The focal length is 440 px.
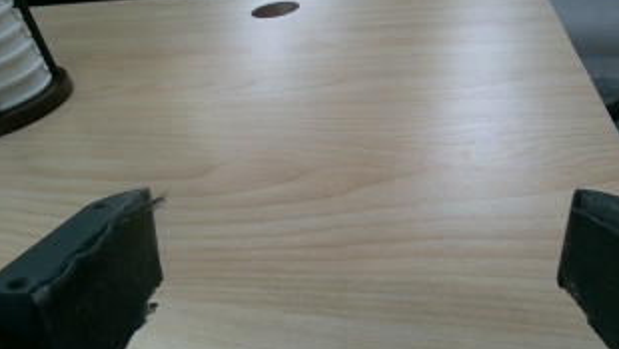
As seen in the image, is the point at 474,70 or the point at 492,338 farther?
the point at 474,70

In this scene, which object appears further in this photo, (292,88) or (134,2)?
(134,2)

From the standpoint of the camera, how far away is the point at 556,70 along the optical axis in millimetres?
265

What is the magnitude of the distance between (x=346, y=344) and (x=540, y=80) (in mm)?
206

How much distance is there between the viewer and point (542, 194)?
18.3cm

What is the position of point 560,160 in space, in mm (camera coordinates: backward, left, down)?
(-198, -117, -7)

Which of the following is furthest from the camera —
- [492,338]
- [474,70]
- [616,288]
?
[474,70]

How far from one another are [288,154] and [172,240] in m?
0.076

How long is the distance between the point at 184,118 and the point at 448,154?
16.9cm

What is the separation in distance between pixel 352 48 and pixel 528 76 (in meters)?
0.131

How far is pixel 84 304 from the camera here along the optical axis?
6.7 centimetres

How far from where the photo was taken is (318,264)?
0.172m

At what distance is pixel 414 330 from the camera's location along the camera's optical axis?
0.143 meters

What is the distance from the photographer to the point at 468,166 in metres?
0.205

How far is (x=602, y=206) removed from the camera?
0.077 m

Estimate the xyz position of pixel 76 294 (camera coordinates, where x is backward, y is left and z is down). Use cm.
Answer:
(-6.5, 3.5, 1.8)

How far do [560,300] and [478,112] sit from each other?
4.93 inches

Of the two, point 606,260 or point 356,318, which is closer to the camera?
point 606,260

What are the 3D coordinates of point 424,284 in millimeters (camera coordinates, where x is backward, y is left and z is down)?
(-157, -42, 40)

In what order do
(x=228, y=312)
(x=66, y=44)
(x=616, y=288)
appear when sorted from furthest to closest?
(x=66, y=44) → (x=228, y=312) → (x=616, y=288)

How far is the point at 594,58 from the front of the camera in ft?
5.346

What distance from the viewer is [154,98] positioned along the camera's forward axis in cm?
31.7

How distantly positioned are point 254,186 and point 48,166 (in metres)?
0.137
